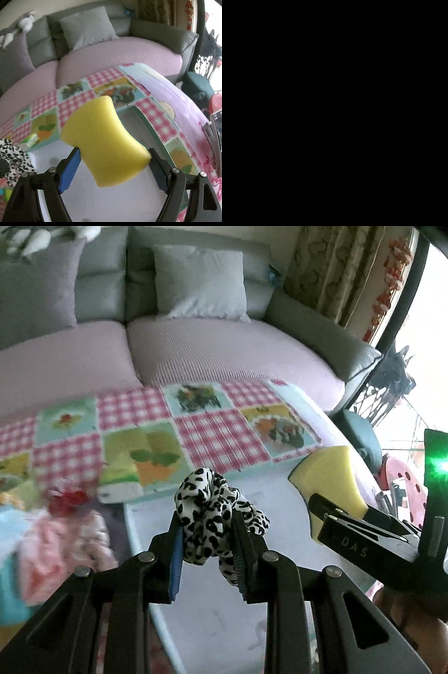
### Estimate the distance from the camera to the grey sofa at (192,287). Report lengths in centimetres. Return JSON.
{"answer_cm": 61.7}

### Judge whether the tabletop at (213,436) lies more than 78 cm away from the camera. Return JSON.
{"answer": false}

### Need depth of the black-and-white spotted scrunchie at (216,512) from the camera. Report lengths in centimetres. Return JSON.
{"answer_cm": 10.5}

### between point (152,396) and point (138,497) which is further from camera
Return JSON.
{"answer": "point (152,396)"}

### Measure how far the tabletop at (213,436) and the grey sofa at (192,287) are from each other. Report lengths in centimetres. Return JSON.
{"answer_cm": 65.8}

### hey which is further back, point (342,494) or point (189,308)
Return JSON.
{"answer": "point (189,308)"}

